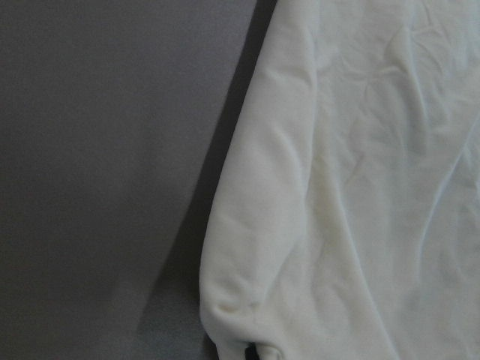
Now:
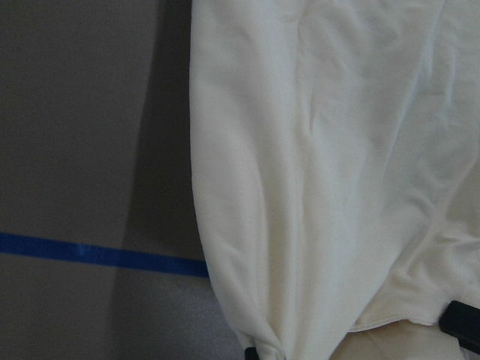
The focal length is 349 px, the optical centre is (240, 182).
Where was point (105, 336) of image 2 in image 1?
out of view
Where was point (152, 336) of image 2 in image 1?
out of view
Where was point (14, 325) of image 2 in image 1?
out of view
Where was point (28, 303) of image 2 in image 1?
out of view
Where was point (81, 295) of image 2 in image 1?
out of view
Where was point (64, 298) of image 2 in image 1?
out of view
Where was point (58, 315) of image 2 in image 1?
out of view
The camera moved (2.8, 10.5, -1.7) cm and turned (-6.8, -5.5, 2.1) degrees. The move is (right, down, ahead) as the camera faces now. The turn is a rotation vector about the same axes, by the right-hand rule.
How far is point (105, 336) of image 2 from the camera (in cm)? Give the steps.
Match in image 1: out of view, so can't triangulate
Depth ≈ 19.1 cm
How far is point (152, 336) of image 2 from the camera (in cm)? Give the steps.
Match in image 1: out of view, so can't triangulate
Depth ≈ 20.0 cm
